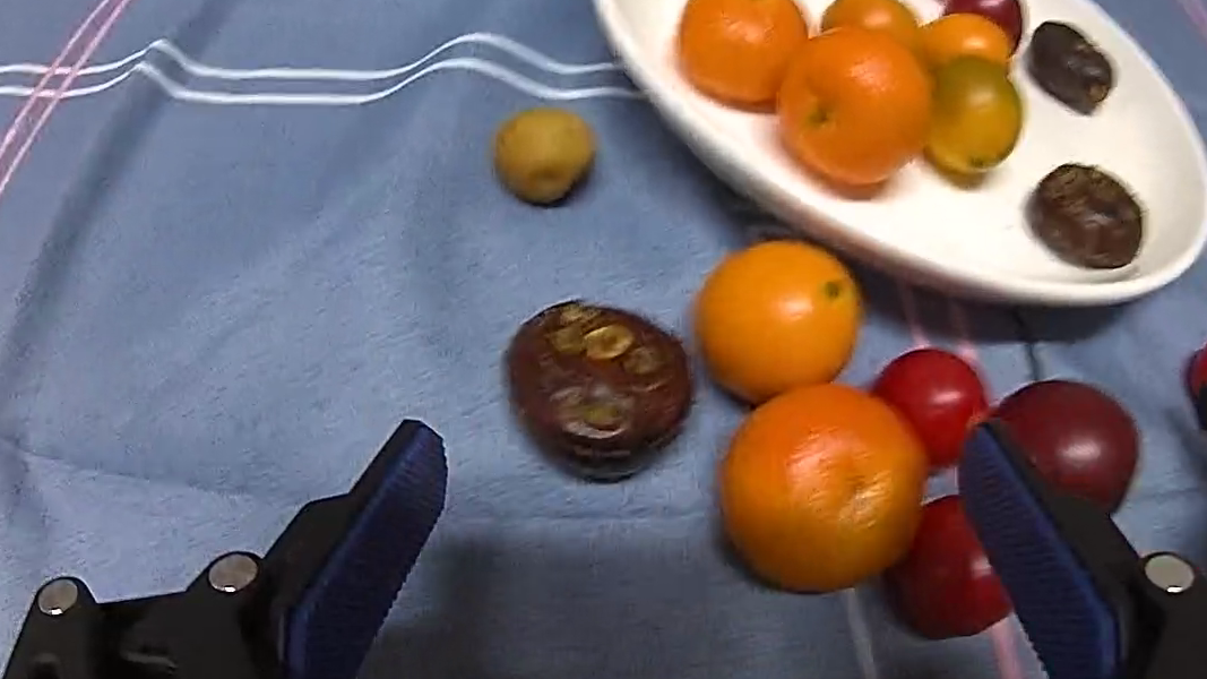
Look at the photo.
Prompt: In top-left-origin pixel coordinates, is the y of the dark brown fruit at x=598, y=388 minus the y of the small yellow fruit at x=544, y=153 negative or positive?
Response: positive

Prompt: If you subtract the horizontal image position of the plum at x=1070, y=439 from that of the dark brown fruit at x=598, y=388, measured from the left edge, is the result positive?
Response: no

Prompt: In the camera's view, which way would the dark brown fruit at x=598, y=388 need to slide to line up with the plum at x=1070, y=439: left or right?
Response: right

